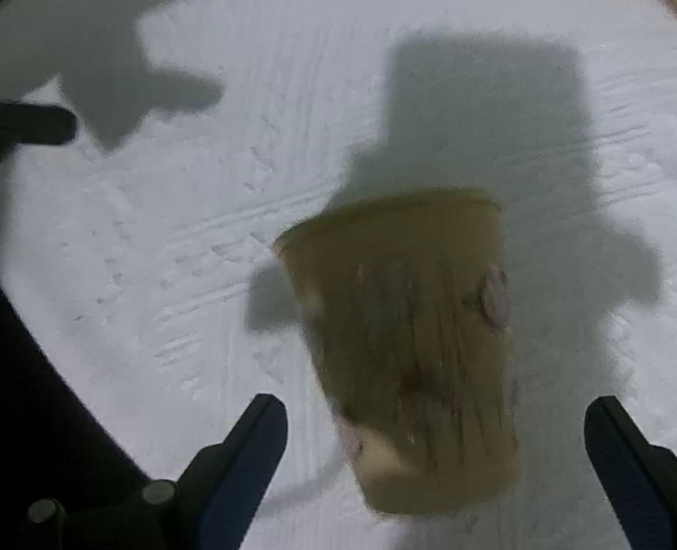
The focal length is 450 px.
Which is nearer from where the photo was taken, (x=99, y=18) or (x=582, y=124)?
(x=582, y=124)

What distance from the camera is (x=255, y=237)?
0.19 meters

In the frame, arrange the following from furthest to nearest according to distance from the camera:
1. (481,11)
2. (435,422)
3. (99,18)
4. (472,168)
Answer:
(99,18) → (481,11) → (472,168) → (435,422)

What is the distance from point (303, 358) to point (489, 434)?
0.275 feet

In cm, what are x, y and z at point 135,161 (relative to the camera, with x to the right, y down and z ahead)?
(-10.2, -5.4, 20.3)

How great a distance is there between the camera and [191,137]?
20.2 cm

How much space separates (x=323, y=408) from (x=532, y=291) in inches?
3.75

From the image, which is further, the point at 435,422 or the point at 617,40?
the point at 617,40

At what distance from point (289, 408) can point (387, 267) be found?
8.6 centimetres

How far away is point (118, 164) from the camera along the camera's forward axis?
20.3 centimetres

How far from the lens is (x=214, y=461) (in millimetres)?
89

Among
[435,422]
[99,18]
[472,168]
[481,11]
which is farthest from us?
[99,18]

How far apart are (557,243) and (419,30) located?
130mm

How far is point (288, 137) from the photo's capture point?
0.647ft

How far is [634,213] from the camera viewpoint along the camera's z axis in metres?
0.17

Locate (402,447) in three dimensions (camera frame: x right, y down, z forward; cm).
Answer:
(1.5, 4.4, 10.9)

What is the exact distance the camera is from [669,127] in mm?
182

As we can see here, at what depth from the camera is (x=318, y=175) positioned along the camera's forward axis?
19.1cm

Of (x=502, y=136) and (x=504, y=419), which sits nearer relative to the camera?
(x=504, y=419)

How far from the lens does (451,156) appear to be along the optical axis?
18.8cm

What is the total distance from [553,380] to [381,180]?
109 mm

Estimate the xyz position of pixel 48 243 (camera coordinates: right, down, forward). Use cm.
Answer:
(-15.2, -1.6, 19.8)

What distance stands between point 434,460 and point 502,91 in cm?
17.0
